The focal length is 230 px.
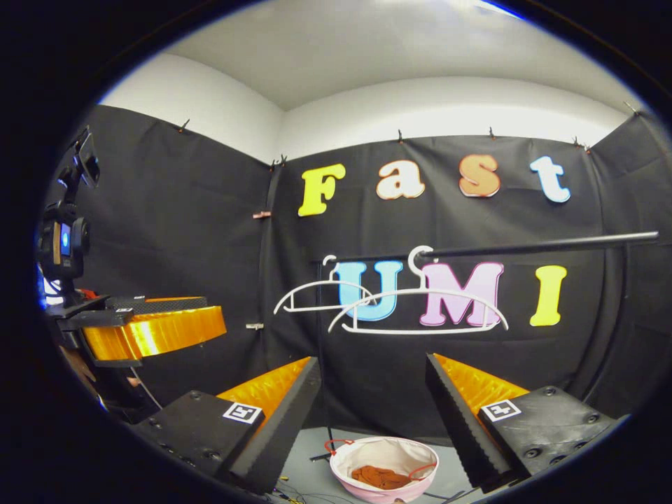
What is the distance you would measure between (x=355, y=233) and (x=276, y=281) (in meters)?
0.524

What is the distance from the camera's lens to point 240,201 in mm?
1135

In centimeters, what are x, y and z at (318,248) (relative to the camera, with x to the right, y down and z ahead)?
(-8.6, -1.8, 110.2)

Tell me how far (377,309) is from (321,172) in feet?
2.809

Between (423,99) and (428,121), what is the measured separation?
35.0 cm

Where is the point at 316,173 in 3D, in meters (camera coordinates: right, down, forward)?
(-0.118, -0.489, 1.166)

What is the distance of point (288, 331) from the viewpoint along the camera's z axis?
1156 mm

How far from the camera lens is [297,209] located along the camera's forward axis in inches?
46.85

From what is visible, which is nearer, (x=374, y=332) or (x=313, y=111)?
(x=374, y=332)

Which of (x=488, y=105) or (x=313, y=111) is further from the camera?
(x=313, y=111)

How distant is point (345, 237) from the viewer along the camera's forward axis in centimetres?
104.6

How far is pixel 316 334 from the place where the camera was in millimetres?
1054

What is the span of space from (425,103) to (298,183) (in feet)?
4.076

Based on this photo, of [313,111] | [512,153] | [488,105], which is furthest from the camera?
[313,111]

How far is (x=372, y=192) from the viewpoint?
1016 mm

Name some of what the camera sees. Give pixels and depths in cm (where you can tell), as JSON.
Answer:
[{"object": "rail", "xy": [537, 246]}, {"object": "larger", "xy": [421, 311], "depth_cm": 84.8}, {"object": "rust-brown clothes", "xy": [383, 477]}, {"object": "grey floor", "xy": [309, 470]}, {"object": "smaller", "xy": [312, 297], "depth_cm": 108.9}]

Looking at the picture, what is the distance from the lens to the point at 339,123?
1.580 m

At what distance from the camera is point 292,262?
1159mm
